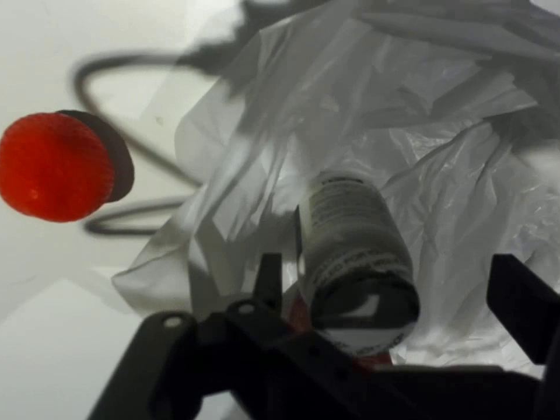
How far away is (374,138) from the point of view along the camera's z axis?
0.627 feet

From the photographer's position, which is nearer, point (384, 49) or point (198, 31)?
point (384, 49)

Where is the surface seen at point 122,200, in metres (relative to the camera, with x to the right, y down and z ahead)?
(-0.080, -0.005, 0.226)

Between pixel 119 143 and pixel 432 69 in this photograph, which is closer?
pixel 432 69

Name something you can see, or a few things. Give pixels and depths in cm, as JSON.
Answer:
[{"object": "jar", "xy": [356, 238], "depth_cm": 15.5}]

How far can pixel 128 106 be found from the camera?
203mm

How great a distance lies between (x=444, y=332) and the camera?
253mm

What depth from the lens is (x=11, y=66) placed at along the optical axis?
0.639 ft

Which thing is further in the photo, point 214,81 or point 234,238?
point 214,81

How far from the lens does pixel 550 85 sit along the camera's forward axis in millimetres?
147

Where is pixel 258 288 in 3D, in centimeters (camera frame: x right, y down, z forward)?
(-0.7, 2.4, 13.2)

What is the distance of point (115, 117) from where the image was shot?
20.5 centimetres

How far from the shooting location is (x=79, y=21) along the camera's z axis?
7.31 inches

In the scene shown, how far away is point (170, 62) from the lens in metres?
0.193

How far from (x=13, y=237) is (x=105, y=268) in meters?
0.048

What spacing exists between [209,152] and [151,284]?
0.078 metres

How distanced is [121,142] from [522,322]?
18.5cm

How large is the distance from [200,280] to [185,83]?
0.093 m
